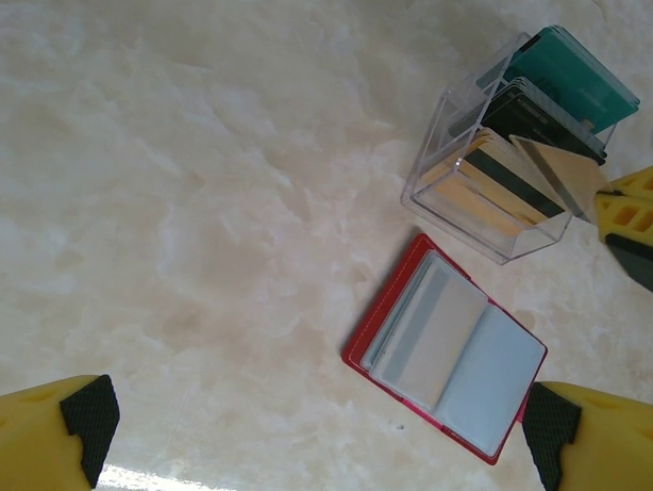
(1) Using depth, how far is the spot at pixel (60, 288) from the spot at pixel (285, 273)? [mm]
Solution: About 123 mm
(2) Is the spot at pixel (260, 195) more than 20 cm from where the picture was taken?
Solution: Yes
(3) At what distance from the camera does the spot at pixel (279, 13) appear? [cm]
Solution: About 26.8 cm
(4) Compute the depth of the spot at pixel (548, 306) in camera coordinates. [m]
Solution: About 0.352 m
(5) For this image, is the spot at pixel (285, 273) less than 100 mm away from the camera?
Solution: No
